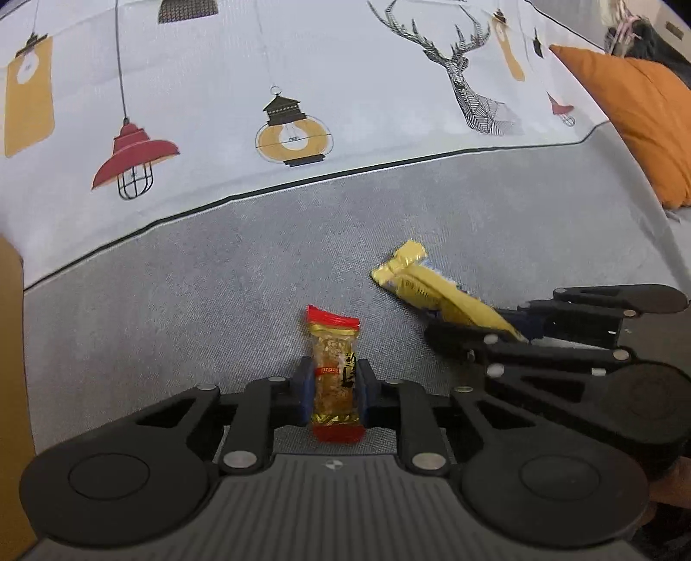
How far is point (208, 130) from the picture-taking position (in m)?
0.226

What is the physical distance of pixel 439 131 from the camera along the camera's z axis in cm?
29.6

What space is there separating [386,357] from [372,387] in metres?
0.068

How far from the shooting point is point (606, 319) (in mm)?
113

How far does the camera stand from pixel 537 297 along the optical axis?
0.208 metres

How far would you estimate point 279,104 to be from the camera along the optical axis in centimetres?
24.5

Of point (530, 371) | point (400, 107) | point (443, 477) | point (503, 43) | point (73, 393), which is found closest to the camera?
point (443, 477)

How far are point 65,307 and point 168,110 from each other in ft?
0.573

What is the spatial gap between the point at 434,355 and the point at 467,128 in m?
0.271

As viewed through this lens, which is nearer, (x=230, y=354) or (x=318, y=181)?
(x=230, y=354)

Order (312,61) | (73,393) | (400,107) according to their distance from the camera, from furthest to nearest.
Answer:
(400,107) > (312,61) > (73,393)

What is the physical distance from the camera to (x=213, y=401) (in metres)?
0.085

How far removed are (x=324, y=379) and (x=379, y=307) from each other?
0.062 m

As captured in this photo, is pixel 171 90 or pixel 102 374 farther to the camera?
pixel 171 90

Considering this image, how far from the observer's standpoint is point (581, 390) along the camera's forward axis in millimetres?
83

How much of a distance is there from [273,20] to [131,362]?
0.313 meters

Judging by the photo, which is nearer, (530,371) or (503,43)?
(530,371)

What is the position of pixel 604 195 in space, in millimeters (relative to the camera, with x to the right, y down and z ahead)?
(358, -125, 308)

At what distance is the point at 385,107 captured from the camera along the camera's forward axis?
278 millimetres

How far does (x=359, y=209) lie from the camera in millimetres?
230

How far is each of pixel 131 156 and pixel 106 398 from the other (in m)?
0.184

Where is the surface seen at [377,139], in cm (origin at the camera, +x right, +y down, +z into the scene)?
(3.6, -13.6, 27.0)

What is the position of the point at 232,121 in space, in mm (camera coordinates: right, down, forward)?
(-87, -139, 232)
